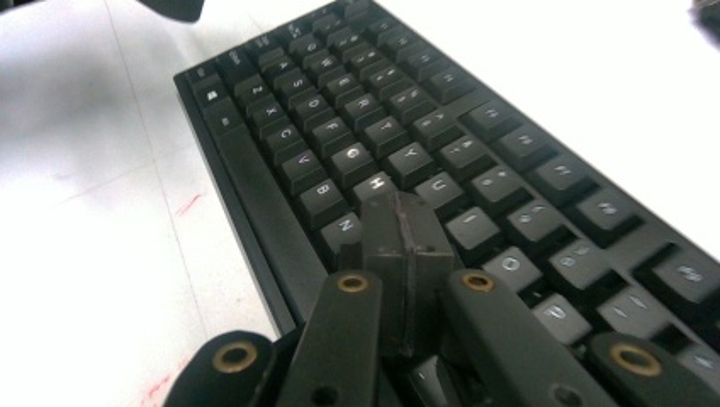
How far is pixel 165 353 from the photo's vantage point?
137 millimetres

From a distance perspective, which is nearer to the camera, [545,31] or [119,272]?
[119,272]

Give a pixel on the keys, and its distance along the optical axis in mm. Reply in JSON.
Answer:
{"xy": [340, 94], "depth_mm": 174}

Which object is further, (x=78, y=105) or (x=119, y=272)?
(x=78, y=105)

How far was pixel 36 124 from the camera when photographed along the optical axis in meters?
0.221

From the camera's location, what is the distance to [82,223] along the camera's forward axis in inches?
6.93

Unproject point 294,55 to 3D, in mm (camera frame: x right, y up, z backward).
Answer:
(-35, 81, -202)

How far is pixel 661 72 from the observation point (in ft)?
0.617

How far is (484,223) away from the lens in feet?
0.417

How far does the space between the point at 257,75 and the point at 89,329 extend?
0.137 m

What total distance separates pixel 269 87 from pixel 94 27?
0.616ft

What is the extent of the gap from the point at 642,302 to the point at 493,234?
0.045m

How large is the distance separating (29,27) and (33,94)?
0.092 metres

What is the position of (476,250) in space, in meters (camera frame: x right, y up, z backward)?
(0.039, -0.016, -0.122)

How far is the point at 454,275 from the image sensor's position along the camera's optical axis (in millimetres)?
72

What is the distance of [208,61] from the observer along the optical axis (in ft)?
0.676

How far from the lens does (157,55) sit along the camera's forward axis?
248mm
